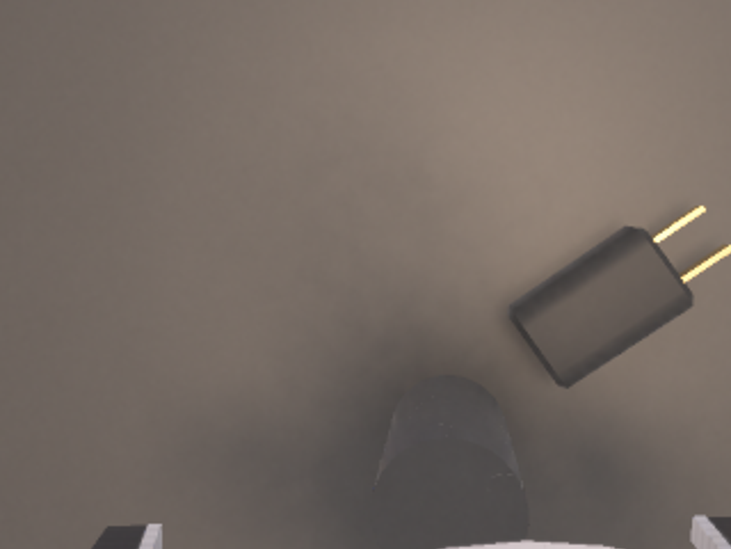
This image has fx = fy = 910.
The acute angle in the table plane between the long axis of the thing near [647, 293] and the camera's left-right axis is 36 deg.
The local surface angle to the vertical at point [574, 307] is 88 deg.
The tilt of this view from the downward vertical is 7 deg.
